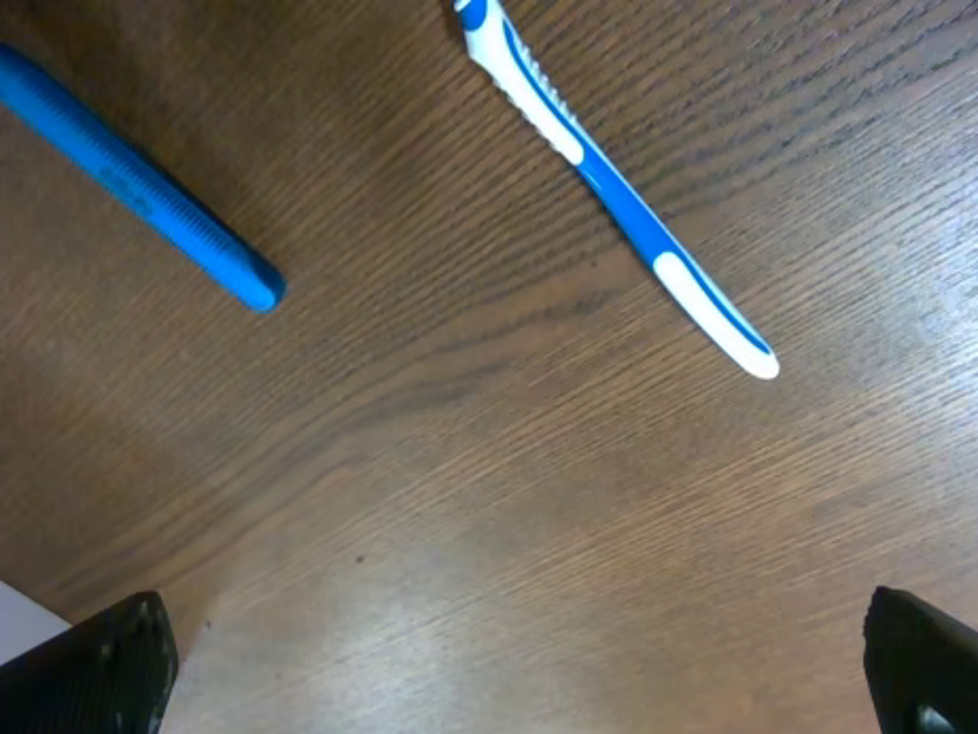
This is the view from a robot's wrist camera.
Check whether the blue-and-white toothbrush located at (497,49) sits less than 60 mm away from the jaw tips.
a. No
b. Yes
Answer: a
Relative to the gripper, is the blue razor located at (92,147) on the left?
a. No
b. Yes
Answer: b
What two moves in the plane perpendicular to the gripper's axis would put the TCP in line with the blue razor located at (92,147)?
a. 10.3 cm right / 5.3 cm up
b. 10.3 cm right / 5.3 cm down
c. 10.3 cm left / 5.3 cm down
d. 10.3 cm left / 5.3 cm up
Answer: d
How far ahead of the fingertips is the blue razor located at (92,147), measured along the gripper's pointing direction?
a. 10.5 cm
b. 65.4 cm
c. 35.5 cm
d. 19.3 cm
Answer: a
